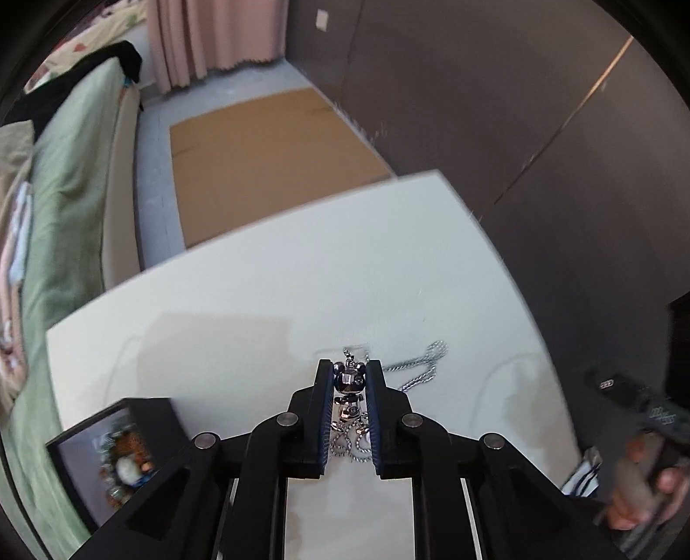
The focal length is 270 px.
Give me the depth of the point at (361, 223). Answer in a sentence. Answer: The depth is 221 mm.
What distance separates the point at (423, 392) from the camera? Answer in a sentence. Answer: I'd estimate 176 mm.
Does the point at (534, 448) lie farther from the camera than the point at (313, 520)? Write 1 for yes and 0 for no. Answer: 1
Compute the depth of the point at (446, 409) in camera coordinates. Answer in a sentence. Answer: It's roughly 173 mm from the lens.
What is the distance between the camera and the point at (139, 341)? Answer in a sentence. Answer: The depth is 156 mm.
